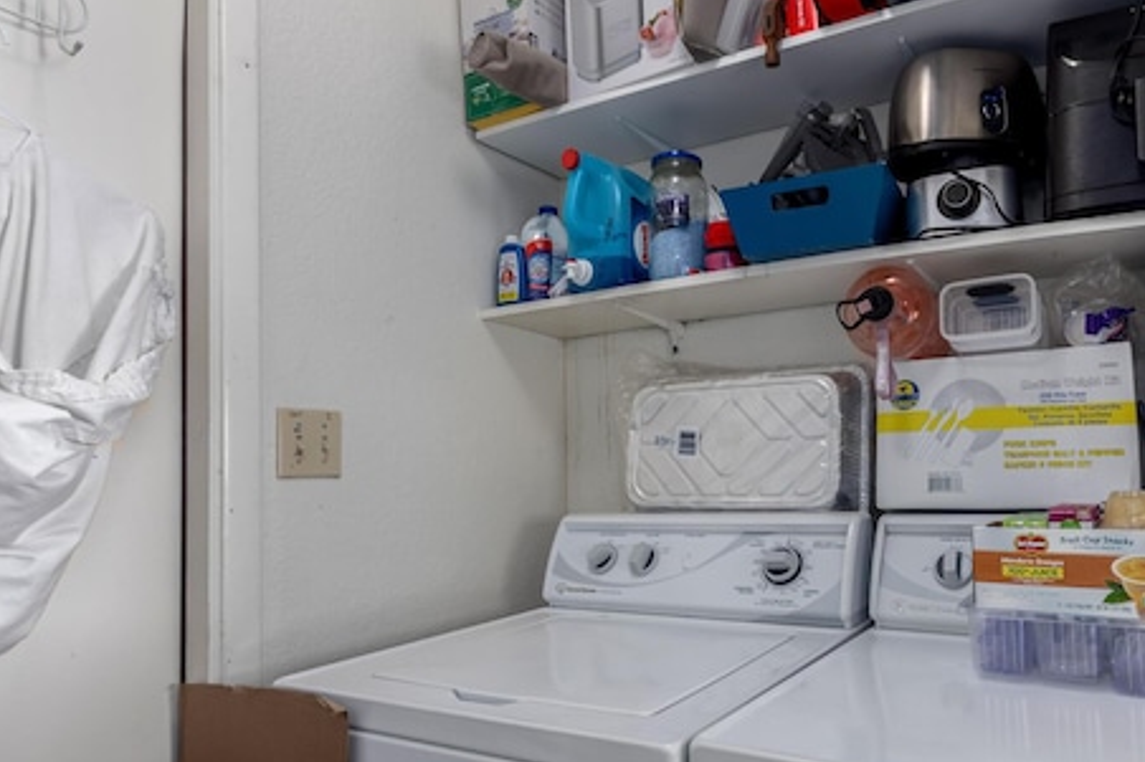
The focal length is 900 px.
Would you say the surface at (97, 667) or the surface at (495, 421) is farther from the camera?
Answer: the surface at (495, 421)
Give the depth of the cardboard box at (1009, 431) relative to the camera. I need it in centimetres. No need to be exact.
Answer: approx. 144 cm
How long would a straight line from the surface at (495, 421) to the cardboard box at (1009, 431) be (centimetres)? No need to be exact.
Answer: approx. 100 cm
